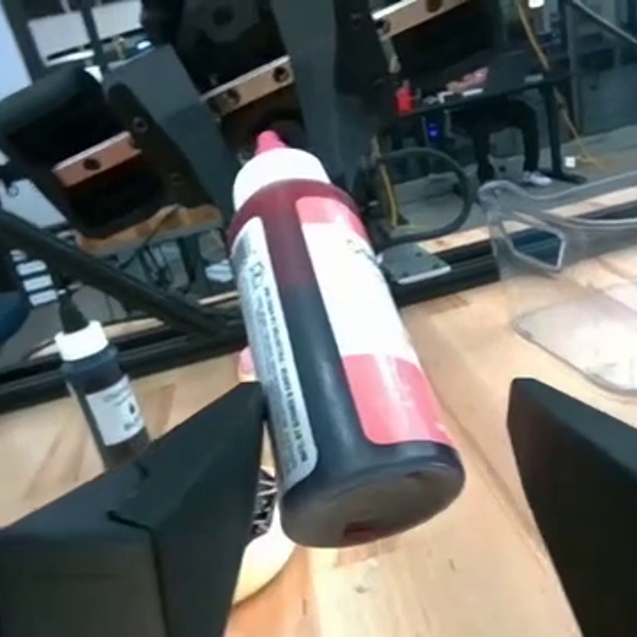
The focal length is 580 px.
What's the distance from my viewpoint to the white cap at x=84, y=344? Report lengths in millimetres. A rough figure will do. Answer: 343 mm
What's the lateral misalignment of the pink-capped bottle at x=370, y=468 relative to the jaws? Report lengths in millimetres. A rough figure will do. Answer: left by 7 mm
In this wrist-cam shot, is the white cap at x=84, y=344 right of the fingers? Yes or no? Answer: no
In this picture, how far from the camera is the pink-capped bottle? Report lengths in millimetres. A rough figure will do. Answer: 90 mm
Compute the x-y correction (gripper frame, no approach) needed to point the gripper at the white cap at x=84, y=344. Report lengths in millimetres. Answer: left by 168 mm, down by 82 mm
